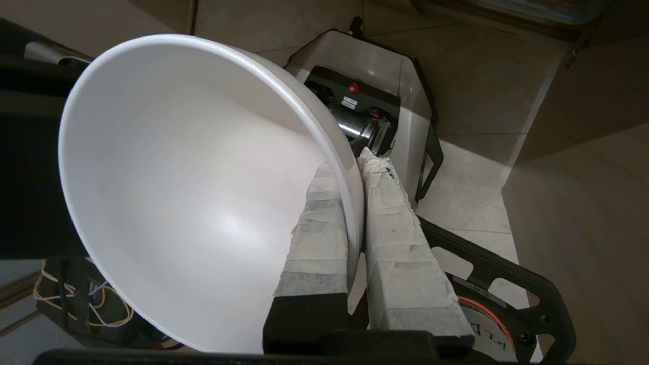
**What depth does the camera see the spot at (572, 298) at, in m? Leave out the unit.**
0.410

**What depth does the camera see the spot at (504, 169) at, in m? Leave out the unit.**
0.955

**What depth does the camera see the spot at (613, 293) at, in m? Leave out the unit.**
0.337

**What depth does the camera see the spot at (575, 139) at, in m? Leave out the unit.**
0.550

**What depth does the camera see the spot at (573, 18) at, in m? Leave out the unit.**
0.612

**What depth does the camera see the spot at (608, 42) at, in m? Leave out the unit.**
0.551

